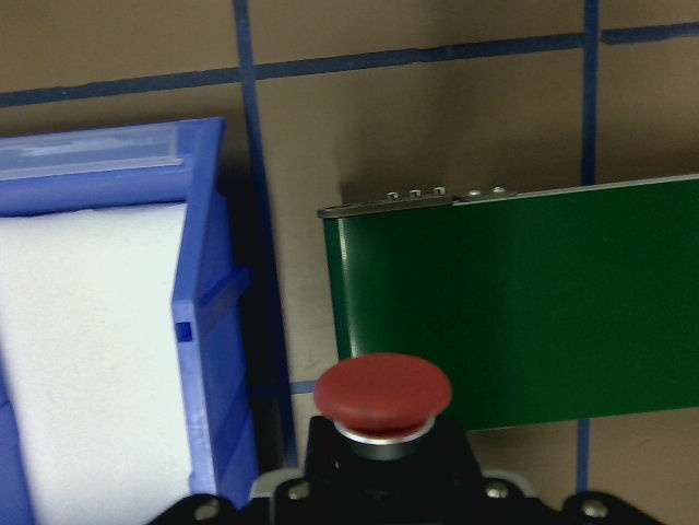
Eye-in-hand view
Let me know the depth of the spot at (478, 255).
Answer: 30.9 cm
Of the spot at (369, 481) and the spot at (200, 50), which sits deeper in the scene?
Answer: The spot at (200, 50)
Tell me: the spot at (584, 294) or the spot at (507, 466), which is nearer the camera?
Answer: The spot at (584, 294)
